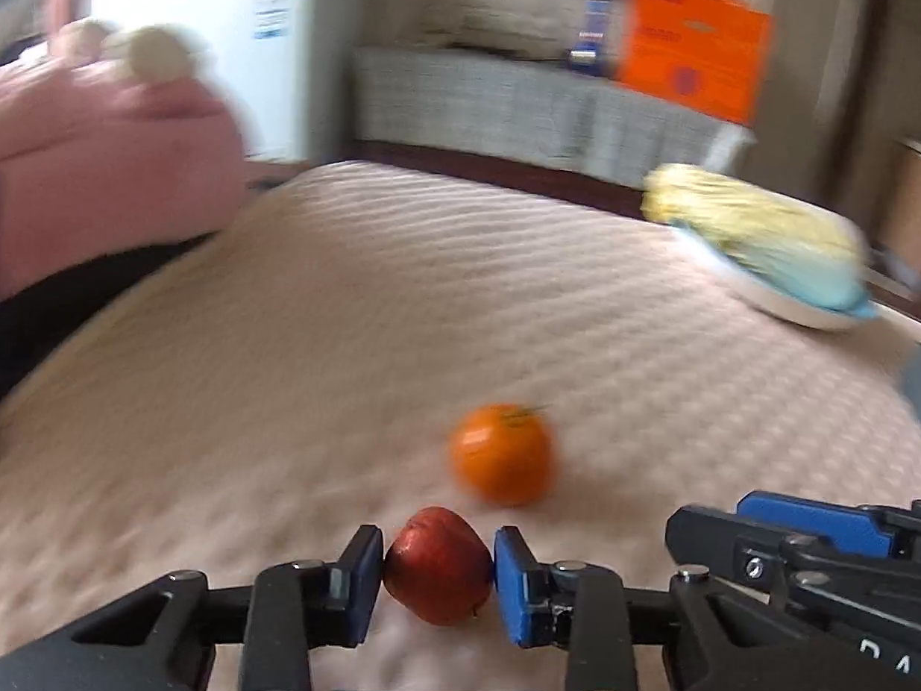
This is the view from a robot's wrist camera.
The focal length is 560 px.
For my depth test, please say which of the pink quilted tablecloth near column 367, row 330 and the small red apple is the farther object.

The pink quilted tablecloth

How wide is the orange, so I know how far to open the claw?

Approximately 4.1 cm

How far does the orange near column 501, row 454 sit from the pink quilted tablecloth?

Approximately 12.6 cm

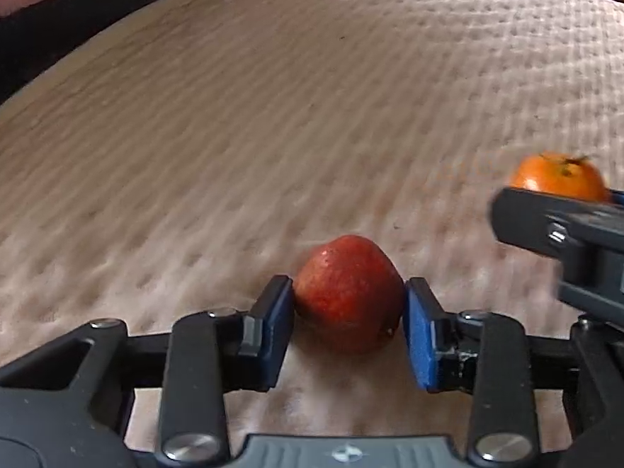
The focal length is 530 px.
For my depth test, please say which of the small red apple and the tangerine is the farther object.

The tangerine

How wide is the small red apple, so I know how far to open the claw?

Approximately 3.0 cm

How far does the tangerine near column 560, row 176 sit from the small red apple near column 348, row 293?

Approximately 8.4 cm

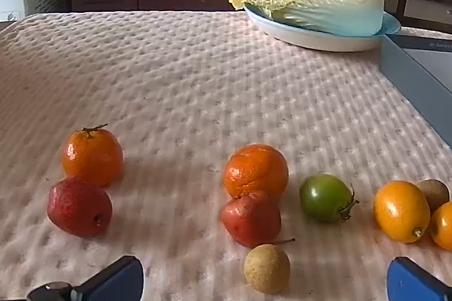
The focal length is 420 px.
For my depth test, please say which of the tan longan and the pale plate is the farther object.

The pale plate

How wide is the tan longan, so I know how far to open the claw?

Approximately 2.3 cm

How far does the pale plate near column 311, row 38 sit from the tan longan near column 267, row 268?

Approximately 32.1 cm

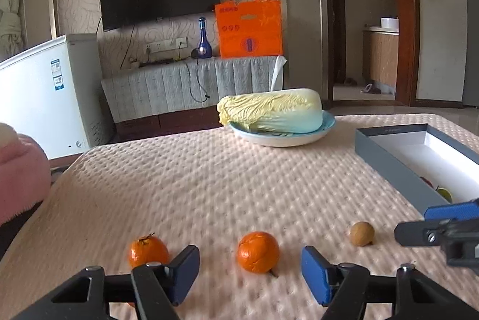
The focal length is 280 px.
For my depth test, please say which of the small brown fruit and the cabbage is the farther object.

The cabbage

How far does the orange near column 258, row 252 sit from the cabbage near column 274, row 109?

Approximately 32.1 cm

